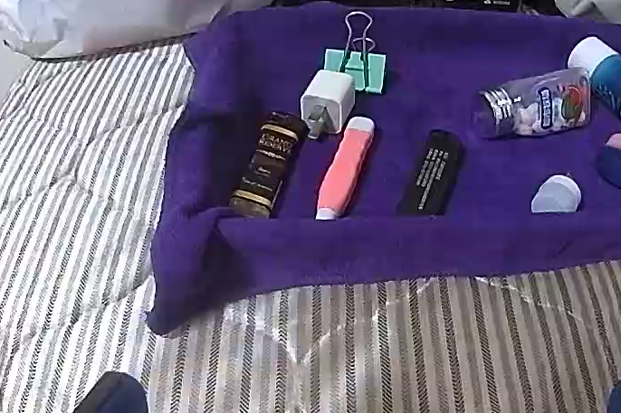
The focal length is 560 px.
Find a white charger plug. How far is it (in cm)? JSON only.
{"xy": [324, 105], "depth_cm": 32.6}
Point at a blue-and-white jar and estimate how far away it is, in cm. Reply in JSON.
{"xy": [618, 80], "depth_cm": 35.5}
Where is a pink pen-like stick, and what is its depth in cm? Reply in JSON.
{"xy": [347, 168], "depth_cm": 30.5}
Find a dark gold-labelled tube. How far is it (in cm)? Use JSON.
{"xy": [267, 164], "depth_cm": 30.5}
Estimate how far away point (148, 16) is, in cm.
37.5
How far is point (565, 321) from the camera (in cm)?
26.5
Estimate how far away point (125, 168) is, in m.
0.322
